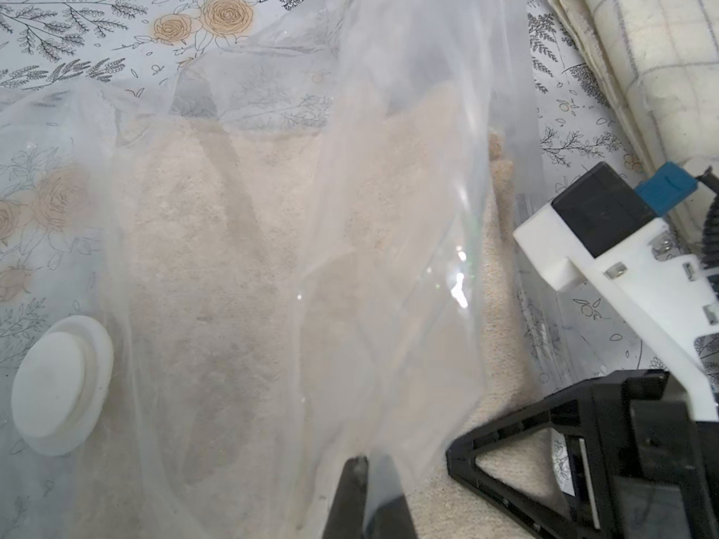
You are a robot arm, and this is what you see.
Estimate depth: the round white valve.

18.0 centimeters

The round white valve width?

4.4 centimeters

